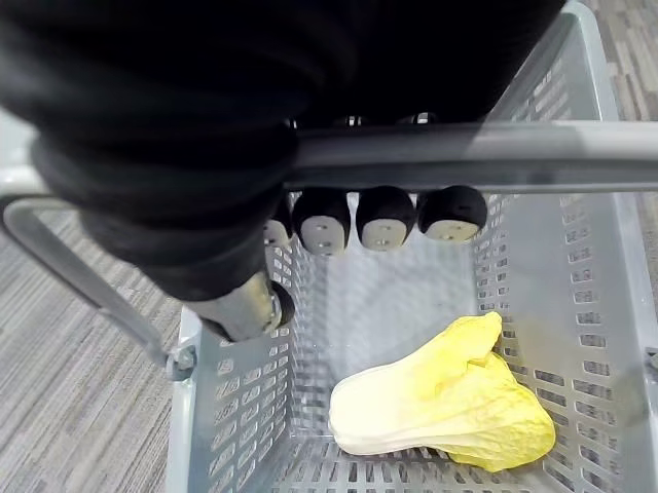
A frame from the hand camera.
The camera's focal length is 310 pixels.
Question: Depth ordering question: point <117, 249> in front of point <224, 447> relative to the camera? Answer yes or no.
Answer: yes

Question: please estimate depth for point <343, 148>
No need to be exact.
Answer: about 0.08 m

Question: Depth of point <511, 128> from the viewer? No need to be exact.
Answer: about 0.07 m

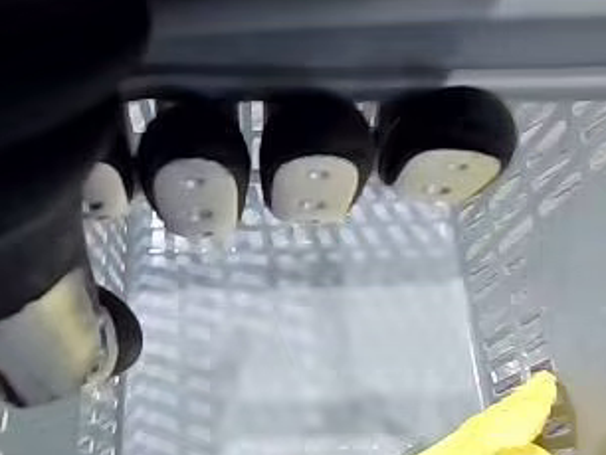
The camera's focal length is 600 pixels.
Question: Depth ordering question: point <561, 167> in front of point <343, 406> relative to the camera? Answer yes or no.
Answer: yes

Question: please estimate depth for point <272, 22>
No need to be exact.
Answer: about 0.08 m

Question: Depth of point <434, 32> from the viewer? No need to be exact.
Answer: about 0.08 m

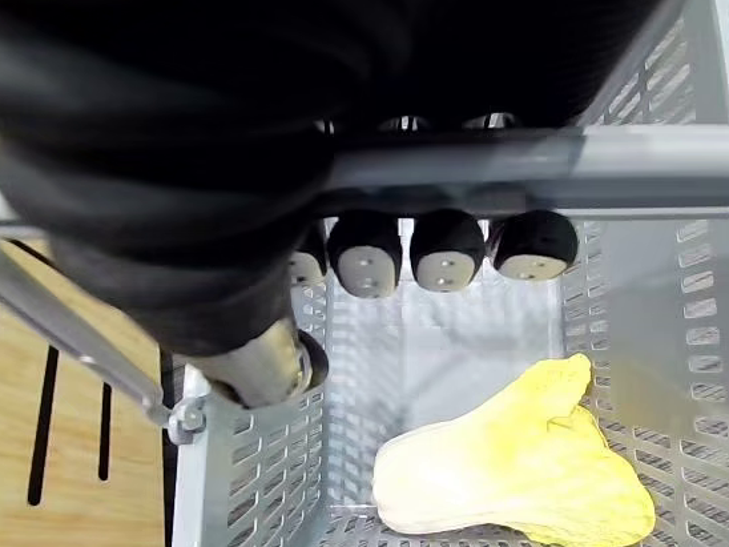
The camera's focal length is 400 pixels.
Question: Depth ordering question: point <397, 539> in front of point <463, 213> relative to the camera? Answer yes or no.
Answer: no

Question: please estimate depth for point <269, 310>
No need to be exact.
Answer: about 0.07 m

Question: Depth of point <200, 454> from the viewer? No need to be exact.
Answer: about 0.17 m

